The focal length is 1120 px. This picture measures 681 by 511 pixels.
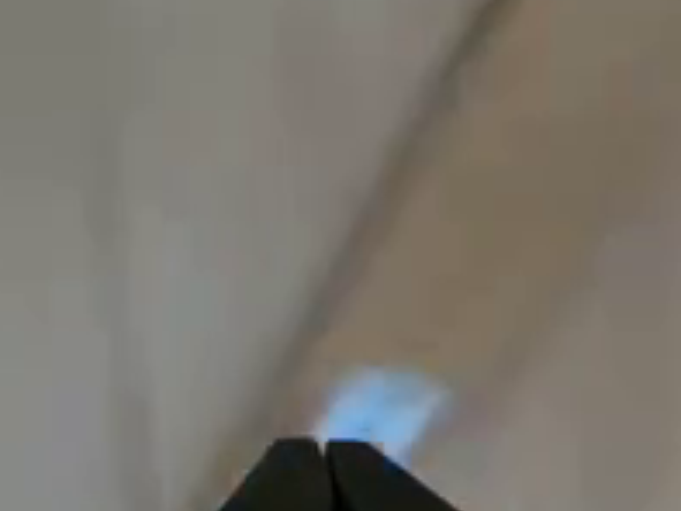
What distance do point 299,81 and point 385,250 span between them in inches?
1.00

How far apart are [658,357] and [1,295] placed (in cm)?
9.1

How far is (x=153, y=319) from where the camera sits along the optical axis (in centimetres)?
15.0

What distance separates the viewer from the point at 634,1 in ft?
0.471

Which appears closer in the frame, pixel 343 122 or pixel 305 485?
pixel 305 485

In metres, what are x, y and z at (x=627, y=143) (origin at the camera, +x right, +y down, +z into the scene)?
(0.036, -0.014, 0.150)

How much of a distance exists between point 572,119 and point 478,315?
29 millimetres

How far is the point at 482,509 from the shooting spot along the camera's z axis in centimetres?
16.6

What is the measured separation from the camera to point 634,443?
165 millimetres

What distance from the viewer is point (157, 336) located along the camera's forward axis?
0.497ft

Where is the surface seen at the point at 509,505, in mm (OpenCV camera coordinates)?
(24, 37, 167)

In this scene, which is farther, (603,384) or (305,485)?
(603,384)

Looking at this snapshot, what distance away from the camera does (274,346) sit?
0.505 ft

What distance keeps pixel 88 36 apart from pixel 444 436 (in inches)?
2.92

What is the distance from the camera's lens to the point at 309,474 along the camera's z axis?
0.093 metres

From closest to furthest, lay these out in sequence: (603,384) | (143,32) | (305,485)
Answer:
(305,485) < (143,32) < (603,384)

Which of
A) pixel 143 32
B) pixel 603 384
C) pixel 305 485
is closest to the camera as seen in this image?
pixel 305 485

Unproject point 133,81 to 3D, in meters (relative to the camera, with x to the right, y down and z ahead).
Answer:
(-0.026, -0.022, 0.140)

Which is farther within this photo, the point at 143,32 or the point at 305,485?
the point at 143,32

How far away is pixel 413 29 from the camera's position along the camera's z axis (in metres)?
0.142

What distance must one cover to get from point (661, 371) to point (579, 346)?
0.013 metres

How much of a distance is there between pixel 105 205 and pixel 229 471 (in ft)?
0.141

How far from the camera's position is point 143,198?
14.5 cm
